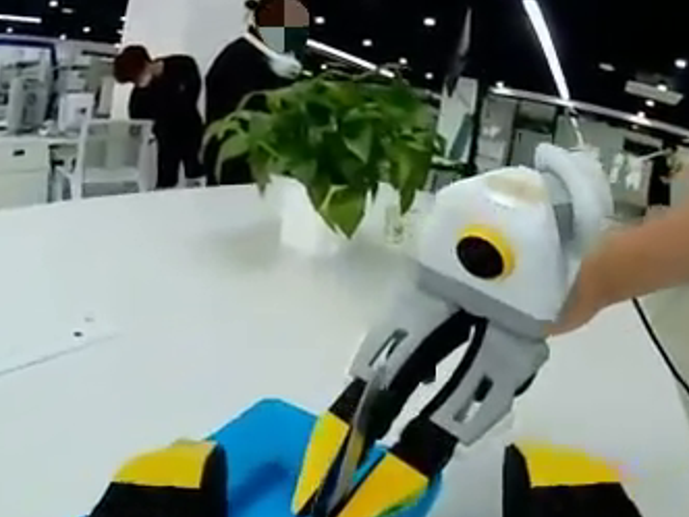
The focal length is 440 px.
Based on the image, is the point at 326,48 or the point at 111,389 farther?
the point at 326,48

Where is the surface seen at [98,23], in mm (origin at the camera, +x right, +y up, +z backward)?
(-3282, 3064, -4517)

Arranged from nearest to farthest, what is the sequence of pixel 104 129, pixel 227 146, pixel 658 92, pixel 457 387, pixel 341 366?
pixel 457 387 < pixel 341 366 < pixel 227 146 < pixel 104 129 < pixel 658 92

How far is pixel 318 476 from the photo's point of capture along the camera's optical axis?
0.554 ft

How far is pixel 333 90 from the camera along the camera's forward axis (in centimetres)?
71.0

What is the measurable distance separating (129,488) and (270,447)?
20.4cm

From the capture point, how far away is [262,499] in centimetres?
24.1

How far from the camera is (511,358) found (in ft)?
0.627

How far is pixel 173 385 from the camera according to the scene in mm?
341

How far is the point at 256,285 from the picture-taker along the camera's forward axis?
588 millimetres

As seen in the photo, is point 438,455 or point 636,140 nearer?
point 438,455

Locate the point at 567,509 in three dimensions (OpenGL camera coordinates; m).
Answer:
(0.045, -0.051, -0.070)

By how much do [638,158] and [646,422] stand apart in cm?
561.8

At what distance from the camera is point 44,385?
292 millimetres

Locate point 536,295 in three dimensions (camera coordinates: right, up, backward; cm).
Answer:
(8.3, -1.6, -17.6)

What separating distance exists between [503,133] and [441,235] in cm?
566.2

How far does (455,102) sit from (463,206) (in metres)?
2.032

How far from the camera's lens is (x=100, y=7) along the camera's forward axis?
14.147 ft

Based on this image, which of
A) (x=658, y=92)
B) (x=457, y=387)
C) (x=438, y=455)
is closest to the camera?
(x=438, y=455)

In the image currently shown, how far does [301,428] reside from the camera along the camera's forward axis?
25.9 cm

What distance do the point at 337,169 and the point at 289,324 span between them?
0.905 ft

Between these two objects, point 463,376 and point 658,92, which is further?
point 658,92

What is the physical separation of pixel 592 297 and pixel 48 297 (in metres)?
0.540
